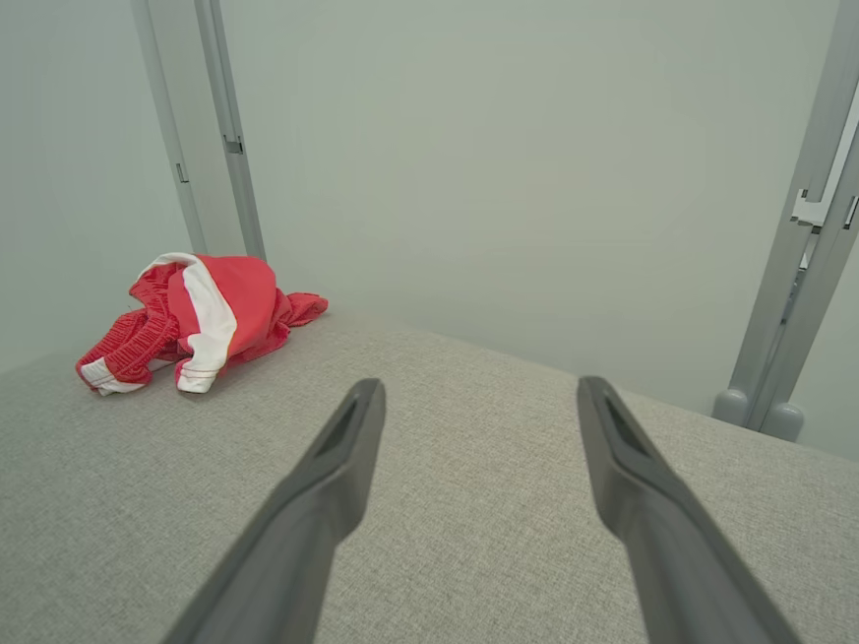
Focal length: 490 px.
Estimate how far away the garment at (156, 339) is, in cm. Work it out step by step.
Physical size ≈ 17.9 cm
Edges: (86, 381), (271, 271)
Size in pixels = √((271 − 86)² + (381 − 271)²) = 215 px
Depth = focal length × physical size ÷ size in pixels = 490 × 17.9 ÷ 215 = 40.8 cm
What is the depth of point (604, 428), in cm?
8.9
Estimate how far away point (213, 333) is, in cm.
41.7
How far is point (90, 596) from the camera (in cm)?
23.2
